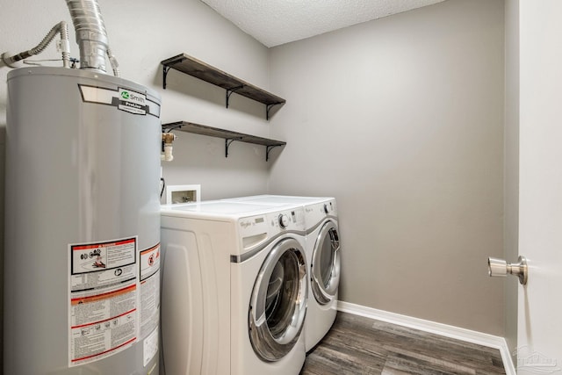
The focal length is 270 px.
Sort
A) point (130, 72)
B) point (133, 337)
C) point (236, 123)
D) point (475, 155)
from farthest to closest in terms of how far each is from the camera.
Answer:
point (236, 123) → point (475, 155) → point (130, 72) → point (133, 337)

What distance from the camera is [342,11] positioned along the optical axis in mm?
2174

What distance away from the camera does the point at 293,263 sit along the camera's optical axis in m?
1.62

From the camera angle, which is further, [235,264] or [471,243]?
[471,243]

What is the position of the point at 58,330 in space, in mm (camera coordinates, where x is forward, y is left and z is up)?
(851, 693, -446)

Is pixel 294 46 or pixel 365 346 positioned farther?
pixel 294 46

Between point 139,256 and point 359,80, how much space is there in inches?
84.7

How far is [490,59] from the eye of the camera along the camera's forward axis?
74.5 inches

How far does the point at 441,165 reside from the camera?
206 cm

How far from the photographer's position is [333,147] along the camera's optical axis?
2.47 m

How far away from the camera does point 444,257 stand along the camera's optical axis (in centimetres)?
206

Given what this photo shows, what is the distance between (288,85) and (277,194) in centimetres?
109

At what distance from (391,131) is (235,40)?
154 centimetres

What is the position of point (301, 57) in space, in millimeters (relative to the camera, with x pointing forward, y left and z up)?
(2627, -198, 1250)

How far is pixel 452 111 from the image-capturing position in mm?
2014

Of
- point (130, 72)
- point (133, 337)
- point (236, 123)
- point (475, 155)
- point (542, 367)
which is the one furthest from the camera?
point (236, 123)

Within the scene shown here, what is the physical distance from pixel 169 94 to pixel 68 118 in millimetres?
1098

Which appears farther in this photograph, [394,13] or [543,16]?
[394,13]

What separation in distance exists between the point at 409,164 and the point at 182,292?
1854 millimetres

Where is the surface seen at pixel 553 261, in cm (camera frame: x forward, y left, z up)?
(42, -41, -11)

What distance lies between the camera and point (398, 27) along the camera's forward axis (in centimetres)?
219

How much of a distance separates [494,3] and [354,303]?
248 centimetres

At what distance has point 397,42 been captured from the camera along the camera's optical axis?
7.21 feet
